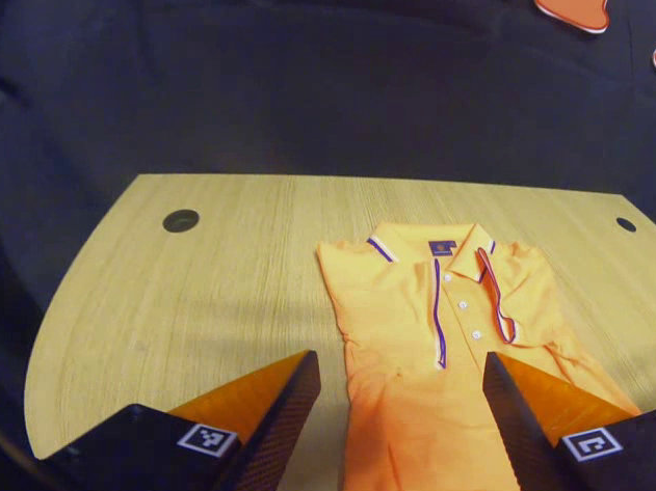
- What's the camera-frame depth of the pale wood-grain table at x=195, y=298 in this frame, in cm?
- 35 centimetres.
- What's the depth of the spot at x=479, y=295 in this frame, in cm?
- 35 centimetres.
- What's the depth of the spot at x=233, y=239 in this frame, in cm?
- 43 centimetres.
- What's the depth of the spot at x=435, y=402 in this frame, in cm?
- 25 centimetres.
